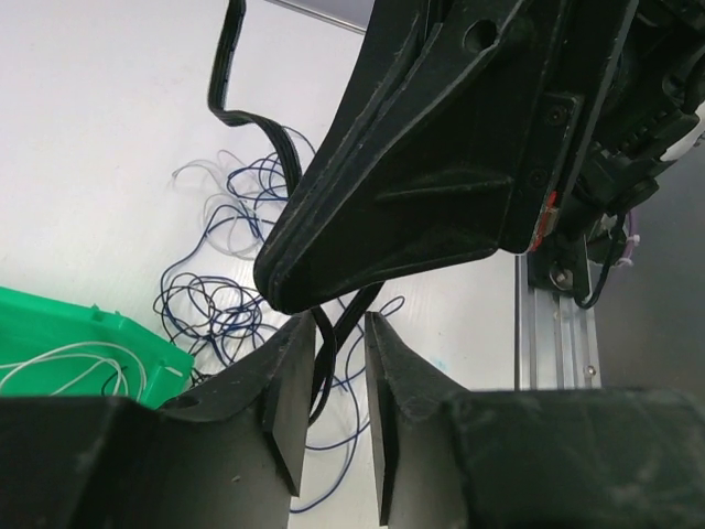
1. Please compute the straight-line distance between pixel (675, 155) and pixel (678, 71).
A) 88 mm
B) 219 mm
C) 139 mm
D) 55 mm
B)
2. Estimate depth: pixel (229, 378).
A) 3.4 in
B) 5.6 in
A)
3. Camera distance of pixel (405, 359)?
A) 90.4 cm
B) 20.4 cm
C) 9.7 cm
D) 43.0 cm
C)
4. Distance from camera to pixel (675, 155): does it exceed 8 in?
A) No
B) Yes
B)
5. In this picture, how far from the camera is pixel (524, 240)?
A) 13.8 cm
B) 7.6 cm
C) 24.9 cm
A)
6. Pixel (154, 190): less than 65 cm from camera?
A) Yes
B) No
A)
